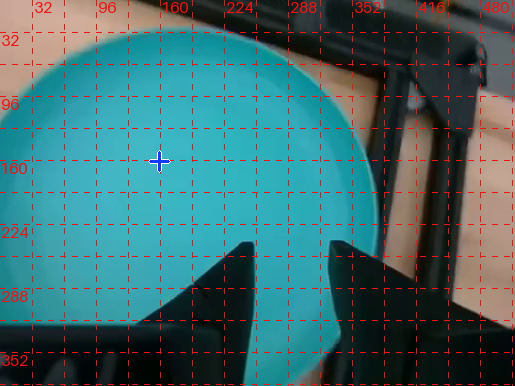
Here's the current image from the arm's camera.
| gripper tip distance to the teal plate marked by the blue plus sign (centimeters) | 16.3 |
